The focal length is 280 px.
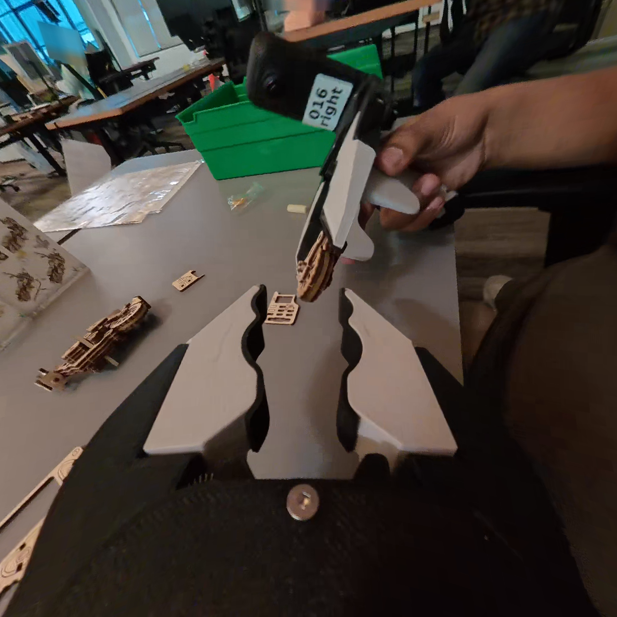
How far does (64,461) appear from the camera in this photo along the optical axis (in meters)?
0.193

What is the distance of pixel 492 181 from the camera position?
26.6cm

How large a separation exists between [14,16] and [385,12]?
24.255 feet

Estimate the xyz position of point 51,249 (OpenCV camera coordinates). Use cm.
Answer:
(-32.5, -7.4, 34.9)

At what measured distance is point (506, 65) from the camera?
135.8cm

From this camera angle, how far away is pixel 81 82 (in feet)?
9.065

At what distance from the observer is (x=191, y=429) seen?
0.066 metres

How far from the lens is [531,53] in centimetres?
135.9

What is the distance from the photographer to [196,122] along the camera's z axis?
0.418 metres

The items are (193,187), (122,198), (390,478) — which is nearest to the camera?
(390,478)

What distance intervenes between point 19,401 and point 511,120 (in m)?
0.485

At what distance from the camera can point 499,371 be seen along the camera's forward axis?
18.5cm

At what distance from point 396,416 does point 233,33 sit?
11.579ft

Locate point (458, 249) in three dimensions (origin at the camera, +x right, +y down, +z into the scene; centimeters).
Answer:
(67.5, -26.6, 125.0)

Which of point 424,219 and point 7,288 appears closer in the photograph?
point 424,219

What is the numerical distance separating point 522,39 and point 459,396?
2.007 metres

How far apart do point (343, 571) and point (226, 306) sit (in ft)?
0.816

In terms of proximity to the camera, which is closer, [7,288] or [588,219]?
[588,219]

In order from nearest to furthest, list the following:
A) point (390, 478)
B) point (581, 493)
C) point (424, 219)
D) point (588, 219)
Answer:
1. point (390, 478)
2. point (581, 493)
3. point (424, 219)
4. point (588, 219)

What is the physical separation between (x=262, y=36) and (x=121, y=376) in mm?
286

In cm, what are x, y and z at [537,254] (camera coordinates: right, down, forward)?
(93.0, -21.8, 113.1)

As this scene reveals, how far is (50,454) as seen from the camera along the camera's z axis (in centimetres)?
20.3

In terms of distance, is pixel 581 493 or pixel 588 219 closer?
pixel 581 493
